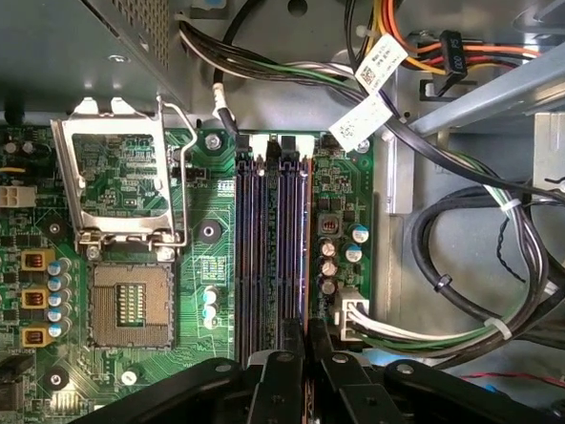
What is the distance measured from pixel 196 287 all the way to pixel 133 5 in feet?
0.403

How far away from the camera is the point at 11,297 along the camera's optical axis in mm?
180

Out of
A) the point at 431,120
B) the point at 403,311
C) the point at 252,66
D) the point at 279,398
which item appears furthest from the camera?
the point at 403,311

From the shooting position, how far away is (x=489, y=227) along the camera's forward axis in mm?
200

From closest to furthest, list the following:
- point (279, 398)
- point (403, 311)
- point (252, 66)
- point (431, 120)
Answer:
point (279, 398) → point (431, 120) → point (252, 66) → point (403, 311)

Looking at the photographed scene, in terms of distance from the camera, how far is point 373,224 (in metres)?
0.195

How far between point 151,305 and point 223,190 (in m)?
0.066

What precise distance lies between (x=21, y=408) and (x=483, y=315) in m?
0.227

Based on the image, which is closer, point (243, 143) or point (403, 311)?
point (243, 143)

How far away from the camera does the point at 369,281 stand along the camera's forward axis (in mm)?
191

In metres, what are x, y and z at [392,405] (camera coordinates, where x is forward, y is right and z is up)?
(0.084, 0.025, -0.043)

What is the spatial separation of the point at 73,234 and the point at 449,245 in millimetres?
192

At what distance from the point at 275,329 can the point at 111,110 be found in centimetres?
12.0

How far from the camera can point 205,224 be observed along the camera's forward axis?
18.2cm

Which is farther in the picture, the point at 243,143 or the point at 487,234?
the point at 487,234

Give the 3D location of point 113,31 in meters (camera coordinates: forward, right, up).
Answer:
(0.096, -0.044, 0.046)

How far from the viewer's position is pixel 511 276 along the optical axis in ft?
0.661

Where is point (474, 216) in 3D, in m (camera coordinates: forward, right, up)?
(0.201, 0.102, -0.002)

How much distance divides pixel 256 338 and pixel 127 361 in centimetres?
6.6

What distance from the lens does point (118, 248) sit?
0.180m

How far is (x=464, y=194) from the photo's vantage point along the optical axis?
0.645 ft

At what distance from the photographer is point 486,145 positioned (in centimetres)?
19.2

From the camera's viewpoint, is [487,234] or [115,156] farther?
[487,234]
